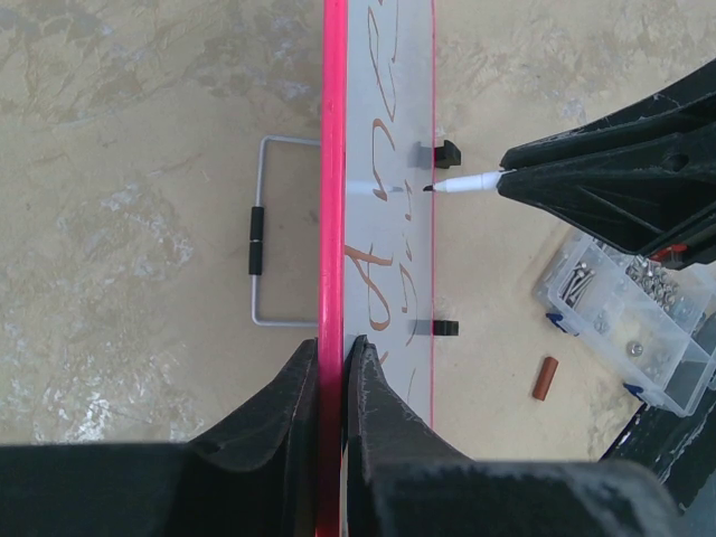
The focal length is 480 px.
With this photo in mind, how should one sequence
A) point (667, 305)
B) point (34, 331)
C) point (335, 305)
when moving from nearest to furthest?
1. point (335, 305)
2. point (34, 331)
3. point (667, 305)

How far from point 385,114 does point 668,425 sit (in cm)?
49.6

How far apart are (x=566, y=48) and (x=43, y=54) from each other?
47.0 centimetres

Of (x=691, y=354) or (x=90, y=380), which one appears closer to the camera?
(x=90, y=380)

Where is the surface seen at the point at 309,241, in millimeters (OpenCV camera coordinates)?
(-40, -23, 400)

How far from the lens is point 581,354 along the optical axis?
0.47 metres

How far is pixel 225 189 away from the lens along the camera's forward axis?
383mm

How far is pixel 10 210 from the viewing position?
0.34 metres

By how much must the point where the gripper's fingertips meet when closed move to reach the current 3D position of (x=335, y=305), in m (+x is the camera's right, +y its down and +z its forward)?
(0.000, -0.016, -0.024)

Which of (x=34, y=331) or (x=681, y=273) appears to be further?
(x=681, y=273)

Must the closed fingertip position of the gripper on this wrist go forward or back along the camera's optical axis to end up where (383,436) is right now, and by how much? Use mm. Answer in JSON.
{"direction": "back", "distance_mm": 68}

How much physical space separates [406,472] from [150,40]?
423mm

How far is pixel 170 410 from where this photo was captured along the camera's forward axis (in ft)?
1.19

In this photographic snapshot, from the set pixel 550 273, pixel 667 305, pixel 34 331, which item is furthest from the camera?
pixel 667 305

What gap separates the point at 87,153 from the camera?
35.6 centimetres

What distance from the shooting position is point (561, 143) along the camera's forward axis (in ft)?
0.76

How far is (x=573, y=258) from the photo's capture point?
18.28 inches

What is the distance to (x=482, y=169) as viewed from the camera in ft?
1.49

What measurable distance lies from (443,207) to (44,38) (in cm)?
34.0

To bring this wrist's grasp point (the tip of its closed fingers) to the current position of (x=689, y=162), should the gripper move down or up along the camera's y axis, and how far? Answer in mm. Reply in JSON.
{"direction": "up", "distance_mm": 67}

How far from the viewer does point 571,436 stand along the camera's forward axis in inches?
18.41

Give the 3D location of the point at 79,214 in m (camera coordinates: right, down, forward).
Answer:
(-0.204, -0.040, 0.353)

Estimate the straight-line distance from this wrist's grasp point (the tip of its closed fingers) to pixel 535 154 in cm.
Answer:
15.6

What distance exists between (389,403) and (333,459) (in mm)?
27

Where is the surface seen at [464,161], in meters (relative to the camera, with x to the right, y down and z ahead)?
(0.100, -0.100, 0.448)

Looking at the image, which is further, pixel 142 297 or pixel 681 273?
pixel 681 273
